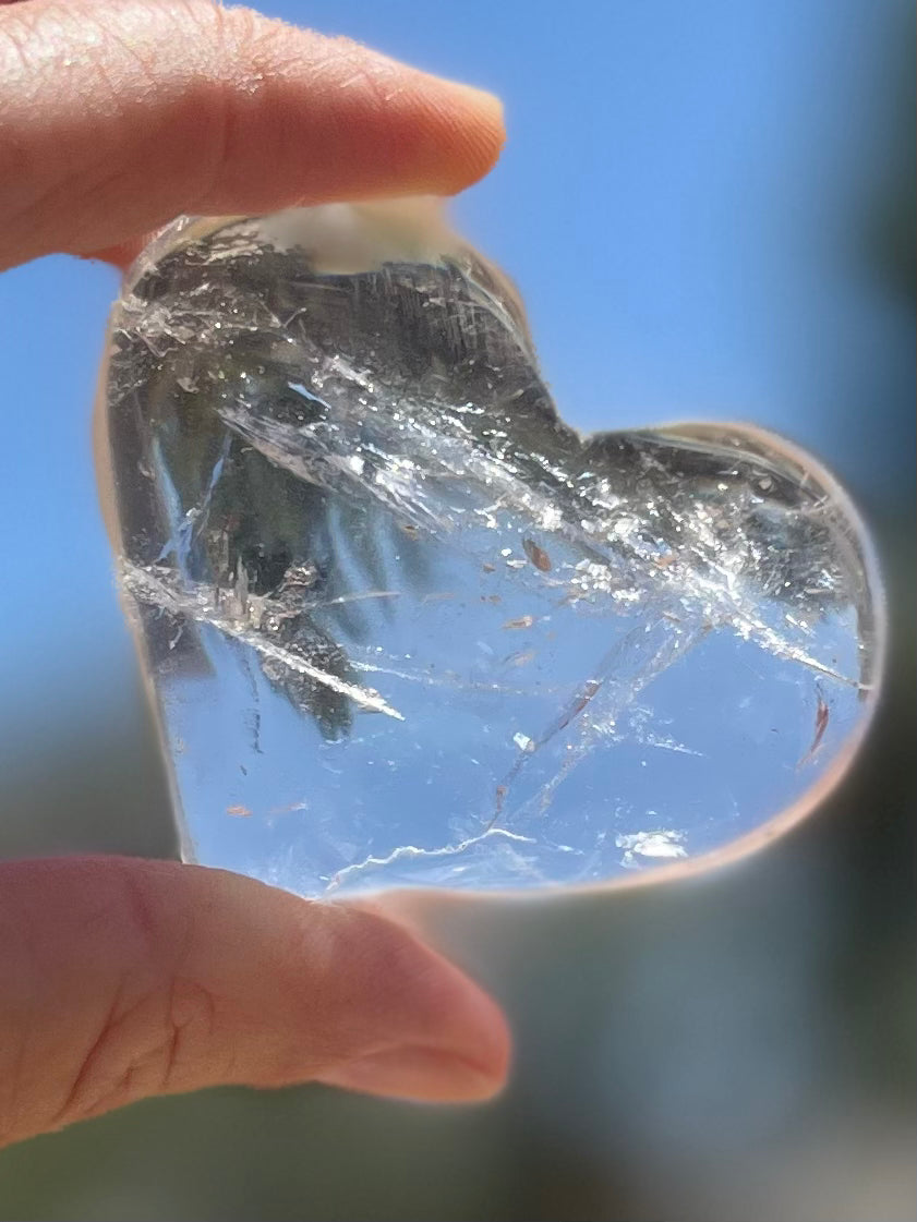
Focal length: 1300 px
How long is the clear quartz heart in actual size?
About 60 mm.
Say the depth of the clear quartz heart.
About 93 mm.
